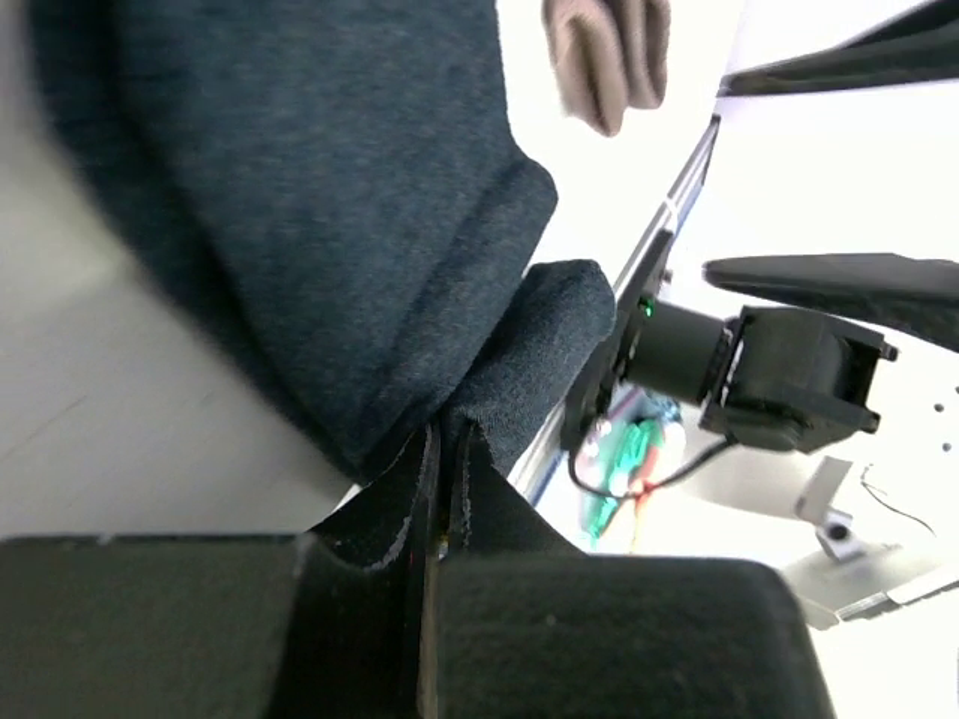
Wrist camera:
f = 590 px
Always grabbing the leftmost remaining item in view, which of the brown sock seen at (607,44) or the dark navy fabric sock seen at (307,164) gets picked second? the brown sock
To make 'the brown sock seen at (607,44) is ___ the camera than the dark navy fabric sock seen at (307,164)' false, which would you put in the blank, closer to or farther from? closer to
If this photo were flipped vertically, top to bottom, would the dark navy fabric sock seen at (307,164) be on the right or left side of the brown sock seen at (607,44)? left
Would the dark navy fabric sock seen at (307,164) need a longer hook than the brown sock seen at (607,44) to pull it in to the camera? no
